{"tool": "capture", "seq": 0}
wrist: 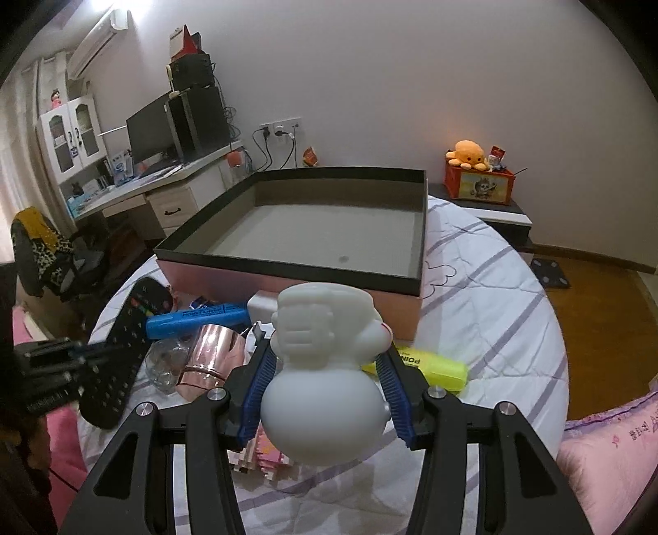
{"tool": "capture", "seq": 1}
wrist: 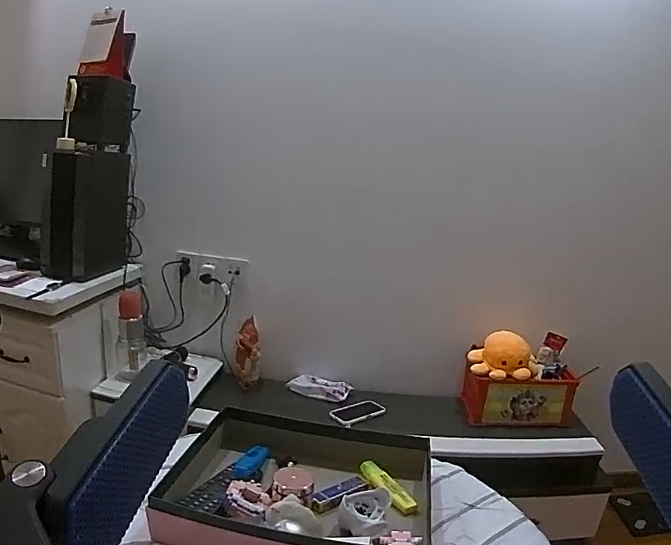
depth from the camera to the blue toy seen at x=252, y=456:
0.625m.
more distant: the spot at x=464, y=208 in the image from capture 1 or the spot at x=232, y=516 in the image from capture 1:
The spot at x=464, y=208 in the image from capture 1.
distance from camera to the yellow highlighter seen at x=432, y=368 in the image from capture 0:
0.145m.
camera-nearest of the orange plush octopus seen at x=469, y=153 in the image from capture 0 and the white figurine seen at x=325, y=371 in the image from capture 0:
The white figurine.
